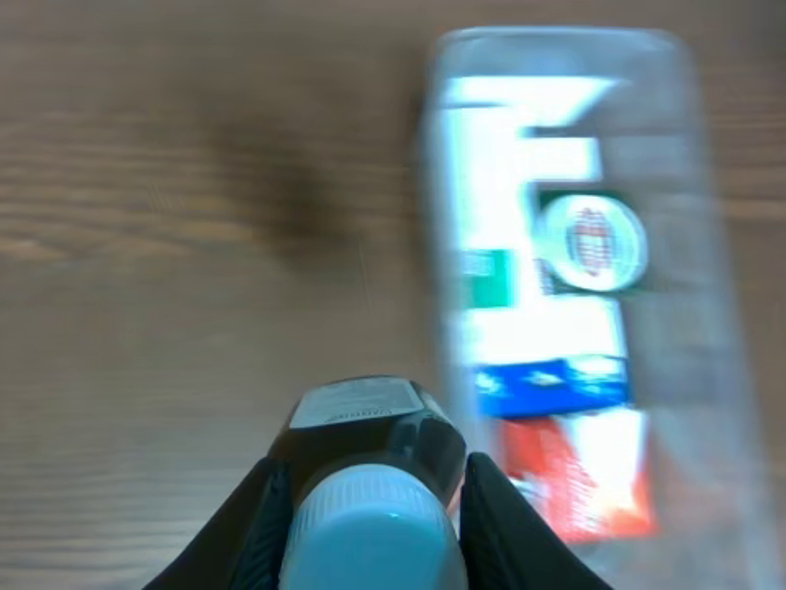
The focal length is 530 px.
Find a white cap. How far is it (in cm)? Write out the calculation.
Pixel: (374, 540)
Edge pixels: (292, 526), (452, 526)
Size in pixels = 452 - 292 = 160 px
True size ≈ 2.3 cm
Depth = focal length · true size / size in pixels = 530 · 2.3 / 160 = 7.6 cm
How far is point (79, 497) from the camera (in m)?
0.303
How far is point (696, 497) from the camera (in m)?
0.347
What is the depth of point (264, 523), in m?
0.074
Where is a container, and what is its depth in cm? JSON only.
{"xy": [591, 322], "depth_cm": 31.8}
